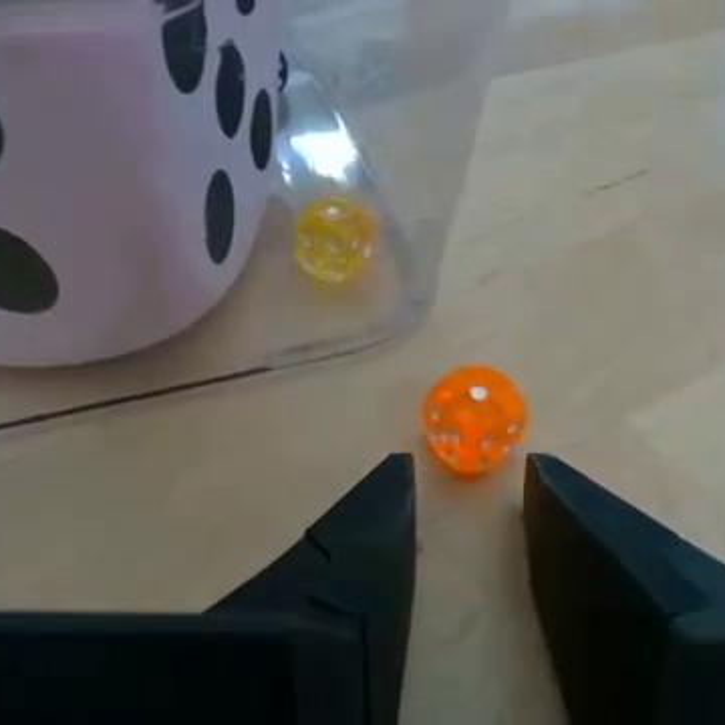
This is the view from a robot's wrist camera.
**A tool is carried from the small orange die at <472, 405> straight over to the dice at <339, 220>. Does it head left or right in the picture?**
left

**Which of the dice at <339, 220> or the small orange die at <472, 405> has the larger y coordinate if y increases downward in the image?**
the small orange die

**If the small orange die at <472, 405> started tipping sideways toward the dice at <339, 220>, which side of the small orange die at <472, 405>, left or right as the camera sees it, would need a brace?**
left

